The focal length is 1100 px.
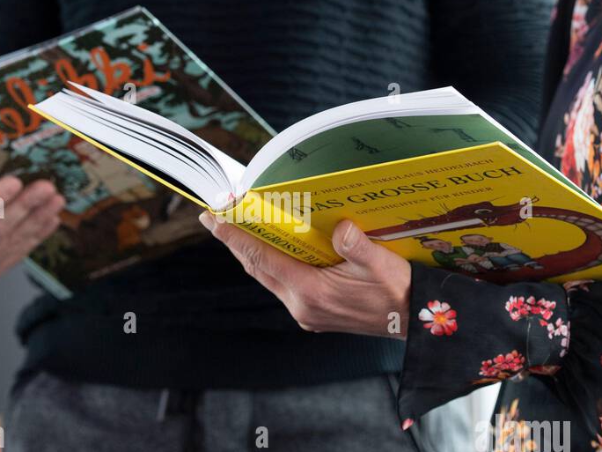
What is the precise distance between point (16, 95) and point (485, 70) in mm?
483

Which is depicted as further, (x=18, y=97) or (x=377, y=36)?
(x=377, y=36)

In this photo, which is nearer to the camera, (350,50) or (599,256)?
(599,256)

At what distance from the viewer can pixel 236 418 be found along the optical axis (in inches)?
39.7

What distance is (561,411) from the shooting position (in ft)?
2.77

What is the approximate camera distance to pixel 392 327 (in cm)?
76

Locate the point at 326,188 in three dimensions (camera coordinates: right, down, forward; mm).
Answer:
(15, -22, 657)

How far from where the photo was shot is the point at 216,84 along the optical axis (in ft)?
2.99

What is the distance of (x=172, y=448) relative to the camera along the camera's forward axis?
3.33ft

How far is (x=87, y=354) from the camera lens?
3.47 ft

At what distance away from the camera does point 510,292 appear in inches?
29.1

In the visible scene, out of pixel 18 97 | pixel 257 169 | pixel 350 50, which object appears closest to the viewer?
pixel 257 169

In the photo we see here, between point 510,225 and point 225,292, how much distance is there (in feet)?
1.32

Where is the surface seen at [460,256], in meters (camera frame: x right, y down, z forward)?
(0.11, 0.02, 0.74)

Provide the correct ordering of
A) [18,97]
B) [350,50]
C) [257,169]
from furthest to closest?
[350,50] > [18,97] > [257,169]

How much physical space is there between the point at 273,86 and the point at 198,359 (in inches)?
10.7

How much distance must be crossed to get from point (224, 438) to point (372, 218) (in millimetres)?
382

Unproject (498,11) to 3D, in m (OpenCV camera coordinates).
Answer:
(0.20, -0.22, 1.12)

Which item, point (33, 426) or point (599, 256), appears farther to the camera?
point (33, 426)

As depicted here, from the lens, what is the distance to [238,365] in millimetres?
1018

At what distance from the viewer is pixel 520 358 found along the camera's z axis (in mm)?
730

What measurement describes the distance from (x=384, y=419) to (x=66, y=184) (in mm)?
368

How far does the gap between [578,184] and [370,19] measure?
0.32 meters
